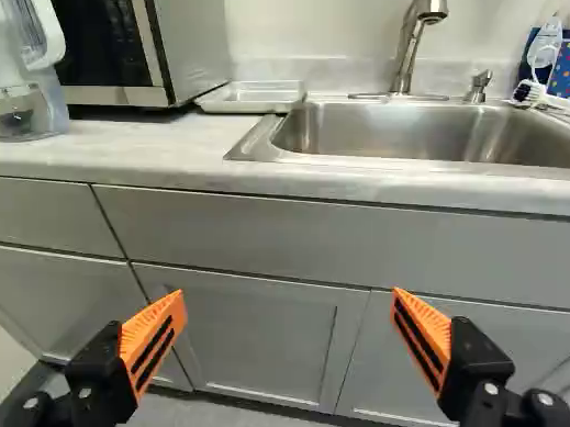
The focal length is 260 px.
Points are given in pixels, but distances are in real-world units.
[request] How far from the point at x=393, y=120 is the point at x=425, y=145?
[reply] Approx. 11.2 centimeters.
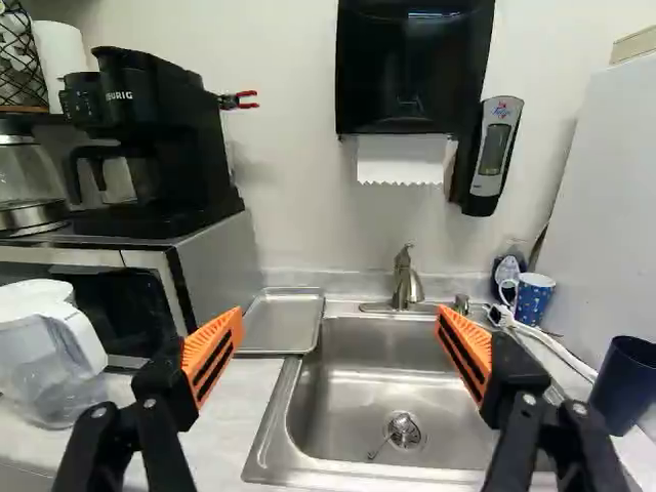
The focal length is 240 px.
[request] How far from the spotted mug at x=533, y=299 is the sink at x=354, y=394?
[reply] Approx. 58.7 centimeters.
